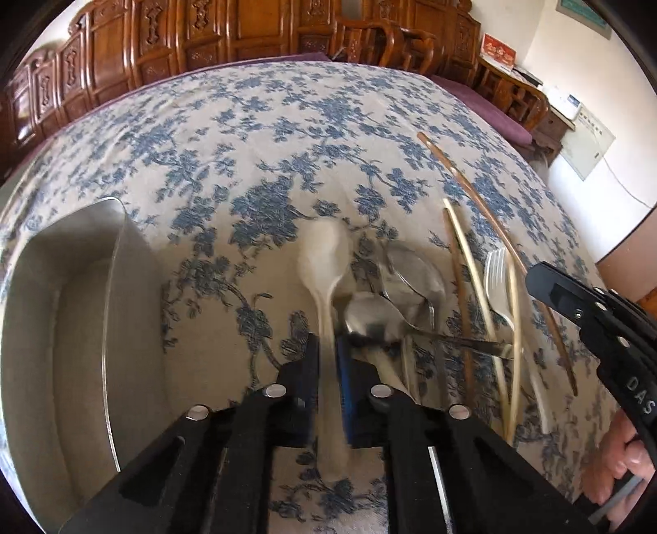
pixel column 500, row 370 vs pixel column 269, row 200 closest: pixel column 500, row 370
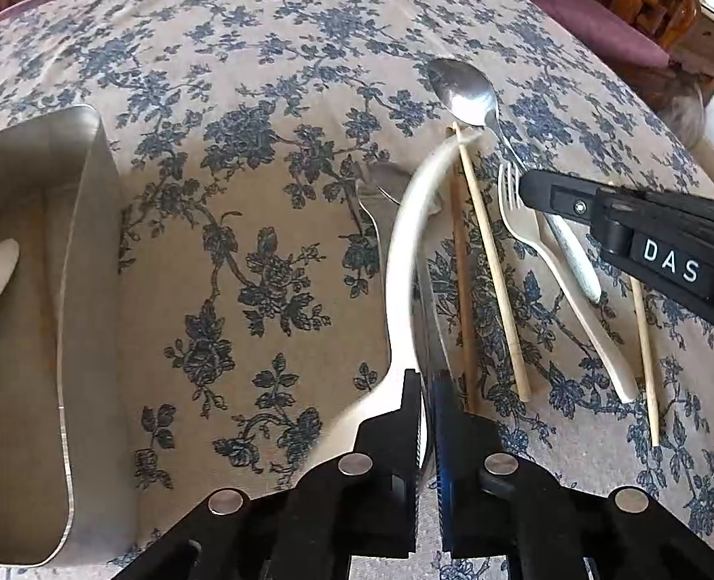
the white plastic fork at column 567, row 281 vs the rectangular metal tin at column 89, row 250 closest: the rectangular metal tin
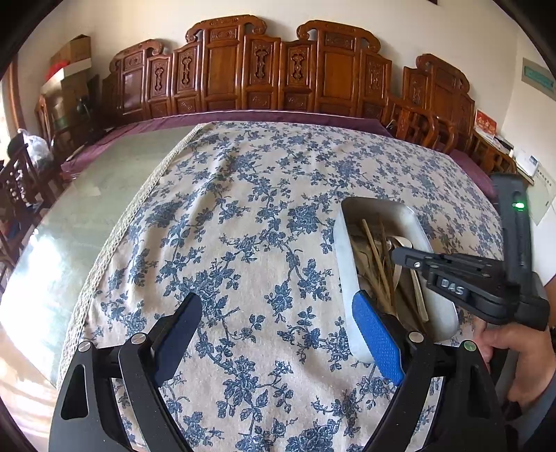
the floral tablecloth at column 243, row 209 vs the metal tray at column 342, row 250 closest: the metal tray
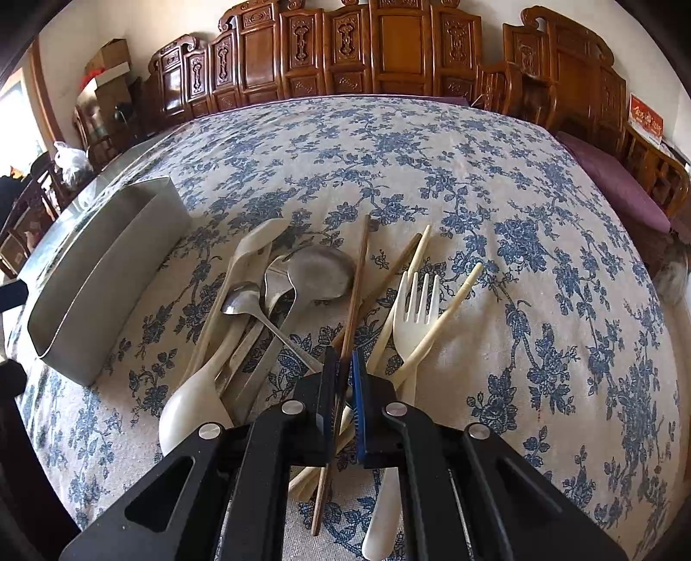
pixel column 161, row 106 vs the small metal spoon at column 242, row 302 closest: the small metal spoon at column 242, row 302
